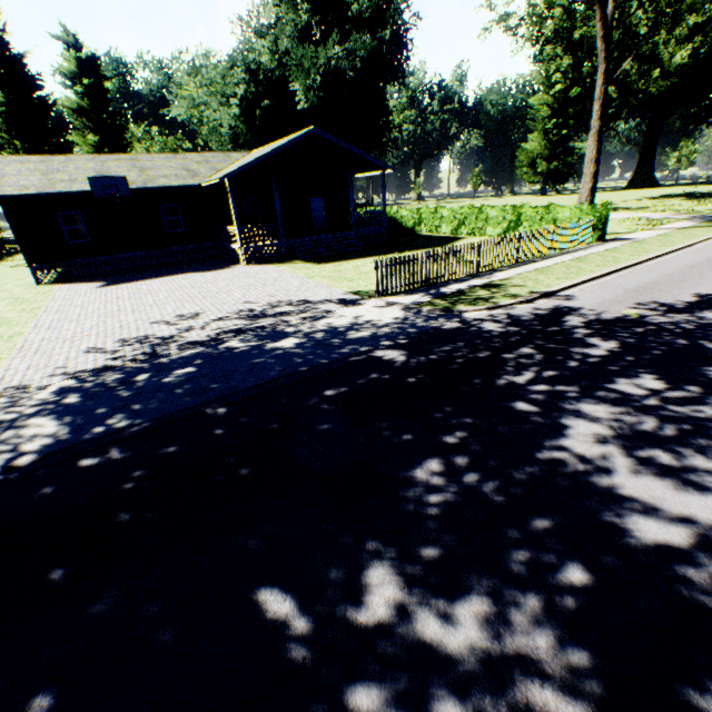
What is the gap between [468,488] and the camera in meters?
4.31

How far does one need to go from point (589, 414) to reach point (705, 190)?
6577cm

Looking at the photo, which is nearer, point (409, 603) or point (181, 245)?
point (409, 603)

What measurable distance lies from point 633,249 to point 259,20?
40198 millimetres

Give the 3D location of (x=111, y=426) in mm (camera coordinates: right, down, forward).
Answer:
(-4183, 1210, 6098)

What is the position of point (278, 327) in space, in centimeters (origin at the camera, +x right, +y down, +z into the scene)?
(-221, -81, 1020)

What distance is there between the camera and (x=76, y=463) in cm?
529

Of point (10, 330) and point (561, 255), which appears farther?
point (561, 255)

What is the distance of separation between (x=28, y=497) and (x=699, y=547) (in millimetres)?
7759

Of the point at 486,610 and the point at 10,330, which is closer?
the point at 486,610

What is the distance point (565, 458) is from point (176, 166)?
88.3 feet

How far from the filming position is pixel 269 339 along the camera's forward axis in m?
9.27

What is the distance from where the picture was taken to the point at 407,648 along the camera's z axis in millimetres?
2871

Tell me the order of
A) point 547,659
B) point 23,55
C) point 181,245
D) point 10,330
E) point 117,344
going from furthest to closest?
point 23,55
point 181,245
point 10,330
point 117,344
point 547,659

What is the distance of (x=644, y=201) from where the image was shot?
39531mm

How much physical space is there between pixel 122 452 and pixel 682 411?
851 centimetres

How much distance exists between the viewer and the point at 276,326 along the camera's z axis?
10.3 metres

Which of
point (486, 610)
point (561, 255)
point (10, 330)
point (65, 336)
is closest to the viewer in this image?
point (486, 610)

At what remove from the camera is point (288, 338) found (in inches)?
362

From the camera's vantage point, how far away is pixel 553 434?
510 cm

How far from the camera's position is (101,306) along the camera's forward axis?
14109mm

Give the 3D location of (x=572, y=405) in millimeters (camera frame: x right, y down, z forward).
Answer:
(3464, 793, 5699)

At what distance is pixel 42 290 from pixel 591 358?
23518 mm
